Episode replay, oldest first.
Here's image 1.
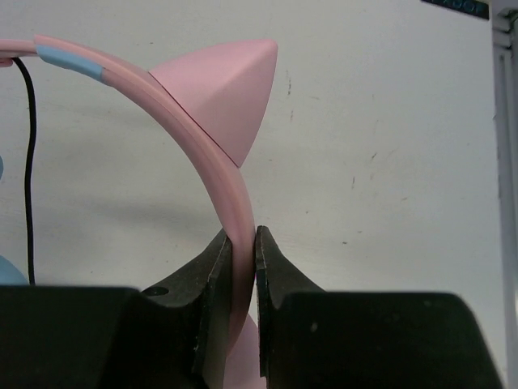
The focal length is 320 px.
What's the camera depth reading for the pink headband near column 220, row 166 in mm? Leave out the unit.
116
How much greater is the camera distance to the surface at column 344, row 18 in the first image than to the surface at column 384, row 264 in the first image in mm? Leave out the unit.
77
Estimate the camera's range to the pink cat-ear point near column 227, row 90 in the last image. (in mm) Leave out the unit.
117
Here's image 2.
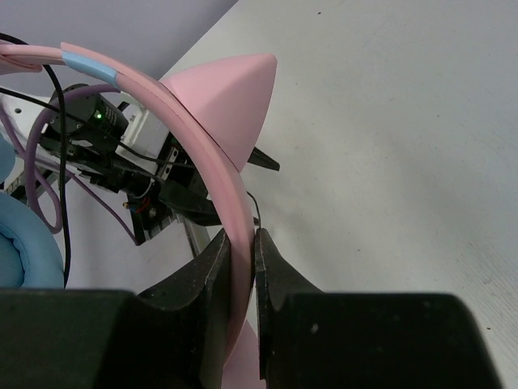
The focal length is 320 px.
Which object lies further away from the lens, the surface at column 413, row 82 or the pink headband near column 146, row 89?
surface at column 413, row 82
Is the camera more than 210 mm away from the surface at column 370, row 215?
yes
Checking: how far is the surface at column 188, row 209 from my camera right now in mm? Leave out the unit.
330
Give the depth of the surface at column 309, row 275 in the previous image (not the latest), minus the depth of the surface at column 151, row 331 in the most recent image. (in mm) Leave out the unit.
279
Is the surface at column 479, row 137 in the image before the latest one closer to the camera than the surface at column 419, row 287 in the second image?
no
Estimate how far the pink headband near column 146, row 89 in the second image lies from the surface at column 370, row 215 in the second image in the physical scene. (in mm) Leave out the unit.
343
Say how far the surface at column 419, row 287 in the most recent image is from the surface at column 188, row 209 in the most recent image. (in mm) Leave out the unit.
264
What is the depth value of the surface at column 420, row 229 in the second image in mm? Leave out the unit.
365
